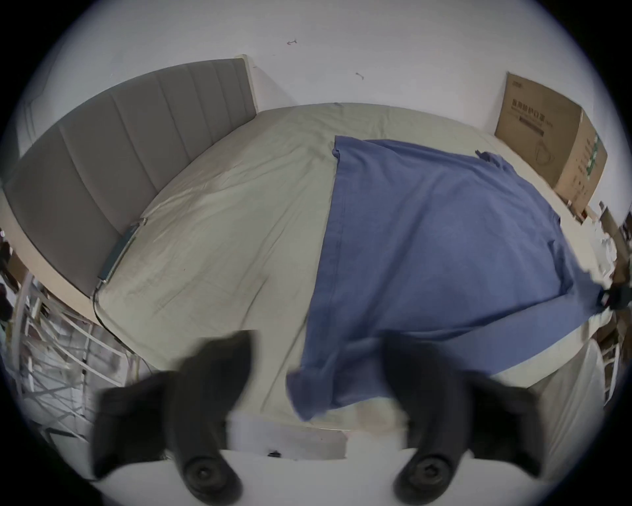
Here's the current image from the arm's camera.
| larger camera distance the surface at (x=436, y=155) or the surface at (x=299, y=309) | surface at (x=436, y=155) |
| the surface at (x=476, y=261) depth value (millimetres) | 178 |
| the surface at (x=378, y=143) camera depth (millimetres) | 351 |
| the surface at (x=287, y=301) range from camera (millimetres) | 170 |
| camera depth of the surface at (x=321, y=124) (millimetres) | 507 |
